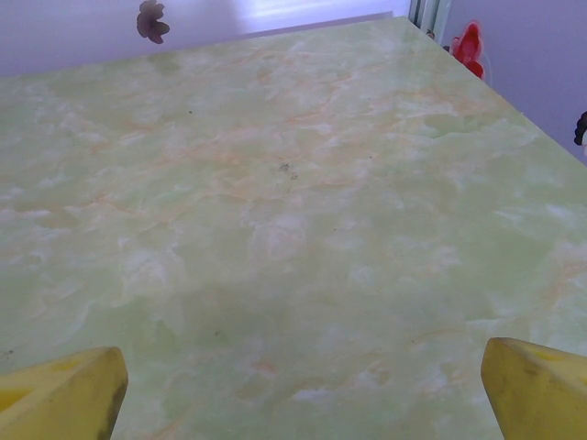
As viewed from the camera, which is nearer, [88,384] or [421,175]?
[88,384]

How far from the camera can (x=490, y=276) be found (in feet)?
0.590

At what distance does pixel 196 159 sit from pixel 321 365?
0.542 ft

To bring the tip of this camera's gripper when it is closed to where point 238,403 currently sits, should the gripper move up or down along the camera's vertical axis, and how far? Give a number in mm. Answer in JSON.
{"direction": "down", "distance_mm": 39}

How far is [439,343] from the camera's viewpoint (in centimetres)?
15.9

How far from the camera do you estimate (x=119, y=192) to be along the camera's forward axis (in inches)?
9.22

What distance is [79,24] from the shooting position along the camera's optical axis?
35.9 centimetres

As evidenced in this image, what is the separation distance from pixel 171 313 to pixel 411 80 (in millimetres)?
271

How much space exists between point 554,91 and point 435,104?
0.119 m

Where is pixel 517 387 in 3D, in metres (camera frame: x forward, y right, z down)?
(0.080, 0.050, 0.038)

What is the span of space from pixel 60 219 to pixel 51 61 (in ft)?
0.828

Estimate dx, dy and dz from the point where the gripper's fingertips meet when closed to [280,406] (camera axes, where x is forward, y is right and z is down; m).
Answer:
(0.052, -0.008, 0.039)

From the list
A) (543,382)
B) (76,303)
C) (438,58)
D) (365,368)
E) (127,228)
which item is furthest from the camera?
(438,58)

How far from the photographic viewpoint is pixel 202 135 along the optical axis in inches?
10.73

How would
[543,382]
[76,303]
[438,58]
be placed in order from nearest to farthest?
[543,382] → [76,303] → [438,58]

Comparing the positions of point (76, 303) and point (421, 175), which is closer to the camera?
point (76, 303)

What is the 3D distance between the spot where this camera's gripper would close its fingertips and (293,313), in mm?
79

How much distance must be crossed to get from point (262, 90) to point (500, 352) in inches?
11.06

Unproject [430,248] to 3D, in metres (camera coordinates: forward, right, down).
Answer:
(0.193, 0.073, 0.015)

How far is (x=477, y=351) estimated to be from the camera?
0.510ft

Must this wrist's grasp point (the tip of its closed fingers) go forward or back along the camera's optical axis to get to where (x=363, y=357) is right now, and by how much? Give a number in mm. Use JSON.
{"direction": "forward", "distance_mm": 64}

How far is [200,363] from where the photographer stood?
0.158 meters

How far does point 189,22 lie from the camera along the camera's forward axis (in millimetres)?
385

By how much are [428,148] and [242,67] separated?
0.198 metres

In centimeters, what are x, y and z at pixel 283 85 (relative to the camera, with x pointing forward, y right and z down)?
(31.5, -1.1, -11.9)

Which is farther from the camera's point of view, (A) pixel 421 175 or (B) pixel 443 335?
(A) pixel 421 175

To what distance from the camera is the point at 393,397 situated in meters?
0.145
